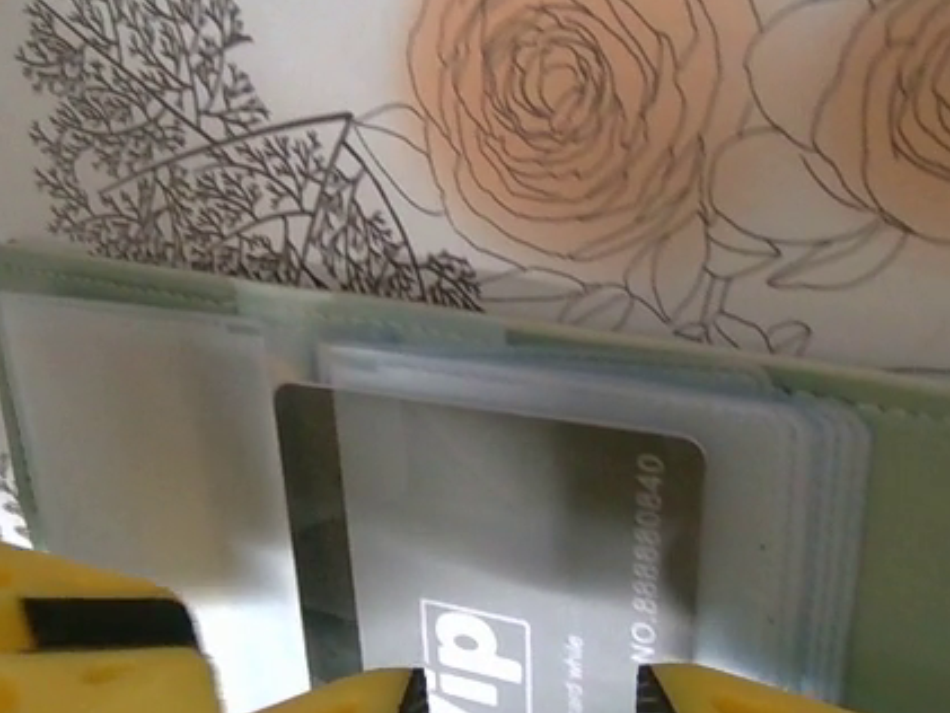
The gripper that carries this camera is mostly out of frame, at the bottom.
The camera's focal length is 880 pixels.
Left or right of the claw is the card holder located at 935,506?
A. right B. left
A

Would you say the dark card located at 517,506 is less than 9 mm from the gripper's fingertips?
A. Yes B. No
B

